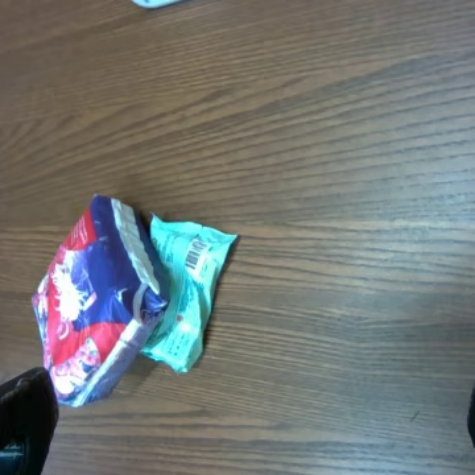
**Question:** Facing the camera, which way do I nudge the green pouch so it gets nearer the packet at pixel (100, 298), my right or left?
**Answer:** right

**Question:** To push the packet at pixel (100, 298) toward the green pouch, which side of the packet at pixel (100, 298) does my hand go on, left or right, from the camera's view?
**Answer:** left

